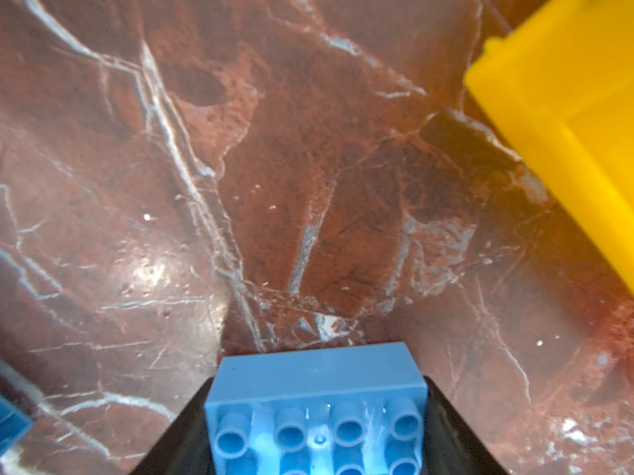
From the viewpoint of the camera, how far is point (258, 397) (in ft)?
0.26

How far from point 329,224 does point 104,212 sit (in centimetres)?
6.7

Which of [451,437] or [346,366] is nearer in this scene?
[451,437]

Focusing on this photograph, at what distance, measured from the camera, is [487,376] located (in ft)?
0.34

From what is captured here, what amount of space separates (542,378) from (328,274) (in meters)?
0.09

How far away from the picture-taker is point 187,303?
0.09m

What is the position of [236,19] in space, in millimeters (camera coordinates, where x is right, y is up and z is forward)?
(-20, 52, 71)

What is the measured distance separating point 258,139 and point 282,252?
3.2cm

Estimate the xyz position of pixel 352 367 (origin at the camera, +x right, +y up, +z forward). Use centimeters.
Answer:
(1.1, -3.8, 8.7)

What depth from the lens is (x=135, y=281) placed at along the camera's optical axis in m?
0.09

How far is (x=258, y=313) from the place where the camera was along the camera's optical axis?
0.307ft

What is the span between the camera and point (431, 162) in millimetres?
82

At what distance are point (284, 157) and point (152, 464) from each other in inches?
2.97

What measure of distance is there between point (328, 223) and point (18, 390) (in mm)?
122

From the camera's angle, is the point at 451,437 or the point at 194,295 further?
the point at 194,295

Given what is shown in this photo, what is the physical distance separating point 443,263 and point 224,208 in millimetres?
71

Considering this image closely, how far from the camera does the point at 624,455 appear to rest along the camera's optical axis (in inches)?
4.63

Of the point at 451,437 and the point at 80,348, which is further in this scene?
the point at 80,348

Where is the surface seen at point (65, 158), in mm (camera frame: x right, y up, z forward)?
(-71, 21, 78)

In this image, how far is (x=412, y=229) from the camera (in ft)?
0.29

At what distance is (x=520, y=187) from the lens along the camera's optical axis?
0.277 ft
